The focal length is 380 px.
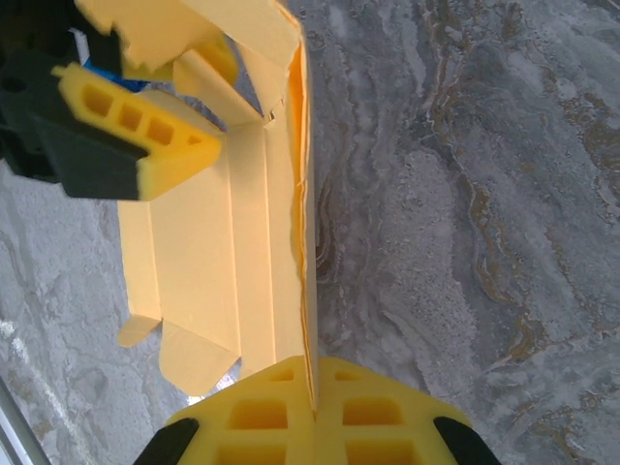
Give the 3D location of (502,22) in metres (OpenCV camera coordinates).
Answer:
(0.149, -0.164, 0.292)

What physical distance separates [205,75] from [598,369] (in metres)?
0.294

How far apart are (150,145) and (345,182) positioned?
180mm

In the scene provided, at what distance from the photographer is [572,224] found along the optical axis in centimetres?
25.9

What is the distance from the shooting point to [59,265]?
35.4cm

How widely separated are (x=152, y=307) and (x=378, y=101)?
241 millimetres

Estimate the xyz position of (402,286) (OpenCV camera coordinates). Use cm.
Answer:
(6.7, 3.9, 28.0)

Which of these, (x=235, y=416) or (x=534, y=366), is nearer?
(x=235, y=416)

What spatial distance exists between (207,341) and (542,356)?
0.741ft

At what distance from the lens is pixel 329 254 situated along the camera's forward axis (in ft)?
0.971

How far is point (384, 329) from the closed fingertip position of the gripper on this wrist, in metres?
0.196

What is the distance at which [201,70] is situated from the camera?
17.7 centimetres

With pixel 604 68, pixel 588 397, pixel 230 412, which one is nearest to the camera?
pixel 230 412

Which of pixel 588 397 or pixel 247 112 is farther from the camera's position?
pixel 588 397

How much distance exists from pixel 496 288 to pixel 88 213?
1.172 ft

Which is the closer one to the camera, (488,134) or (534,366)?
(534,366)

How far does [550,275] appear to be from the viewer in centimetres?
25.8

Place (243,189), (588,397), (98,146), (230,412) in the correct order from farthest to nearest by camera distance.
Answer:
(588,397), (243,189), (98,146), (230,412)

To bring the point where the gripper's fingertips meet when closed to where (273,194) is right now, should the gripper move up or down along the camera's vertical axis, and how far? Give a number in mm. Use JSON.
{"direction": "up", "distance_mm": 55}

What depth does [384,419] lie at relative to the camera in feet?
0.240

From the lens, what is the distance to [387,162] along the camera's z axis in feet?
0.972

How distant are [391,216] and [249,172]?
0.427 ft

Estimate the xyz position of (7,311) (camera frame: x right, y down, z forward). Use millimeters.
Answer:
(-292, 76, 360)

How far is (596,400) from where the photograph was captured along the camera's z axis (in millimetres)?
241

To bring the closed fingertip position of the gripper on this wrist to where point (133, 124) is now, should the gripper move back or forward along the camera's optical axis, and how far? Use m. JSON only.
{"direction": "forward", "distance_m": 0.054}

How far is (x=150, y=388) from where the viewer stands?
31.4 centimetres

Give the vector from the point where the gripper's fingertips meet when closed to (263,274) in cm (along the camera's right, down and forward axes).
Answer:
(-2.7, -1.3, 11.4)
